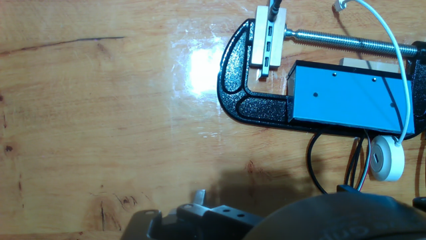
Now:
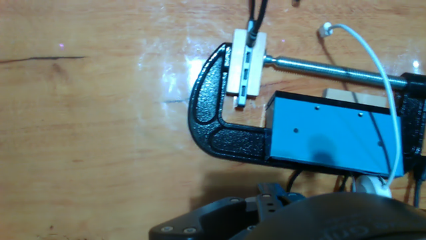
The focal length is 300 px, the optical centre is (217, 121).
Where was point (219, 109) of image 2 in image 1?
[245, 79]
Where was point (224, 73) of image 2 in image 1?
[249, 47]
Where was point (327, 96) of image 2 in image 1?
[343, 64]
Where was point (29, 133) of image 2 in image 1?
[79, 105]
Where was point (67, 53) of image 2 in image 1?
[109, 34]
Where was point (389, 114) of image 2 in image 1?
[400, 78]
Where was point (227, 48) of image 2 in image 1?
[251, 23]
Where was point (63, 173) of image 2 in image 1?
[110, 140]
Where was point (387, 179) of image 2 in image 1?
[399, 136]
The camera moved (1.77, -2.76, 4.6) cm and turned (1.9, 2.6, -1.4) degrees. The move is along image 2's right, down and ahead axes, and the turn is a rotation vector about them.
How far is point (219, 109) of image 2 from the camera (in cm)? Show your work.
In image 1: (245, 79)
Lens distortion: small
Without the rotation = (245, 79) rotated by (-1.9, -2.6, 1.4) degrees = (232, 90)
Parallax in y = 90 − 109 = -19 px
Pixels from centre = 90 − 121 = -31 px
Depth = (focal length × move down − pixels from centre × move ahead) / parallax = (300 × (-2.76) − (-31) × 4.6) / (-19) = (-828 − (-142.6)) / (-19) = -685.4 / (-19) = 36.1 cm
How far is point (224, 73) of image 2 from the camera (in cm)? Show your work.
In image 1: (249, 47)
Lens distortion: small
Without the rotation = (249, 47) rotated by (-1.9, -2.6, 1.4) degrees = (237, 58)
Parallax in y = 58 − 73 = -15 px
Pixels from centre = 58 − 121 = -63 px
Depth = (focal length × move down − pixels from centre × move ahead) / parallax = (300 × (-2.76) − (-63) × 4.6) / (-15) = (-828 − (-289.8)) / (-15) = -538.2 / (-15) = 35.9 cm
